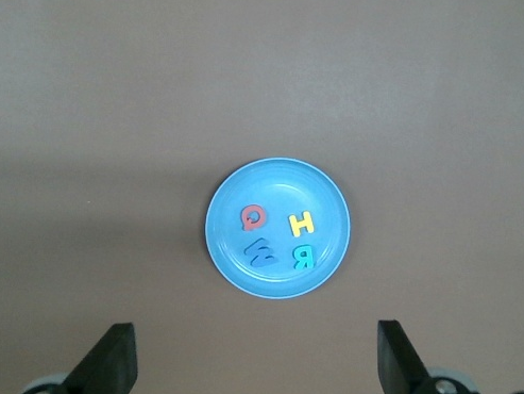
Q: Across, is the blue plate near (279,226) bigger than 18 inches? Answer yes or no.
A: No.
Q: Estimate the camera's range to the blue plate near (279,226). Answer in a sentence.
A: The blue plate near (279,226) lies at roughly 57.5 centimeters from the camera.
